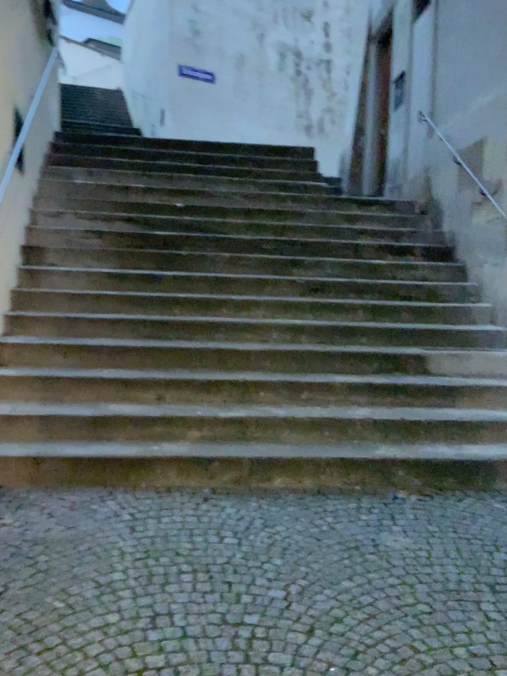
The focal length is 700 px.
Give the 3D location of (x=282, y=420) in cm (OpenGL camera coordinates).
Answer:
(17, -49, -412)

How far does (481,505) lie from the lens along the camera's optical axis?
3587mm

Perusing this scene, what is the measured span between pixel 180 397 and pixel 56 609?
1.95 metres

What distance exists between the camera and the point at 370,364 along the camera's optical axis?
4648mm

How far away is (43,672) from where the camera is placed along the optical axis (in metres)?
2.00

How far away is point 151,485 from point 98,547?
808 millimetres

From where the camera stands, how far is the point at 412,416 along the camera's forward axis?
4.21 m

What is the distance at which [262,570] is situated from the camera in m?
2.76

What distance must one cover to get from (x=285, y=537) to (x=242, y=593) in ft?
1.85

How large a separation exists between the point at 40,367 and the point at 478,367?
2.83m

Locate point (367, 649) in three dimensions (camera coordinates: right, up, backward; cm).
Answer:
(36, -99, -223)

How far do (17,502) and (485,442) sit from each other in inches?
103

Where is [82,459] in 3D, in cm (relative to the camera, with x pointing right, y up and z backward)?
(-92, -66, -375)

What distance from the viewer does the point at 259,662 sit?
2.13 m

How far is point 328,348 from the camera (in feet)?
15.7

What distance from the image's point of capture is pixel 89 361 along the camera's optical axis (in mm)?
4384

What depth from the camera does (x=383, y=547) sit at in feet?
9.96

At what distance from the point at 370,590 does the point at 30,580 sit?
49.5 inches
